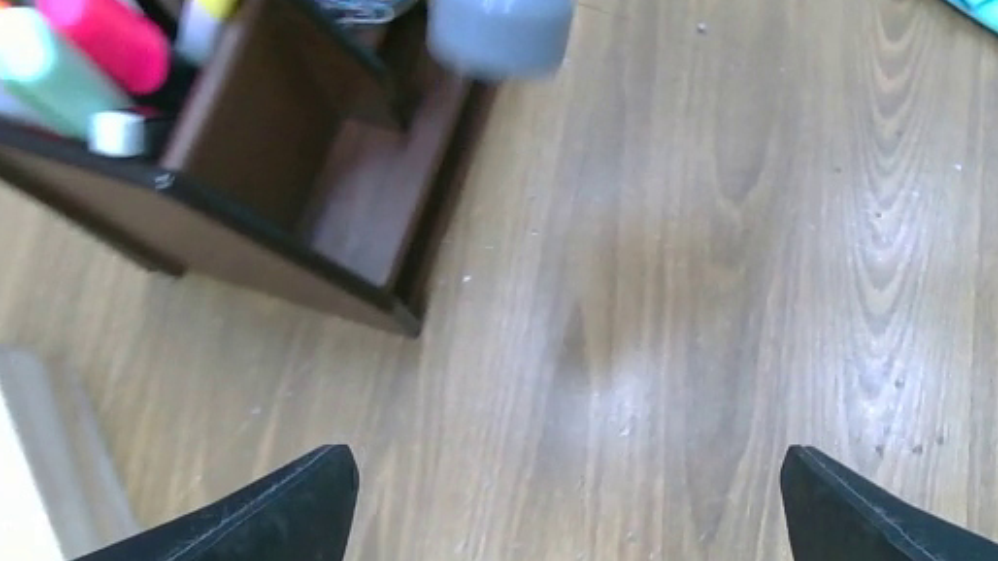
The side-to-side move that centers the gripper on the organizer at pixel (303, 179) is 11.4 centimetres to the left.
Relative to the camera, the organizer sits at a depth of 30.9 centimetres.
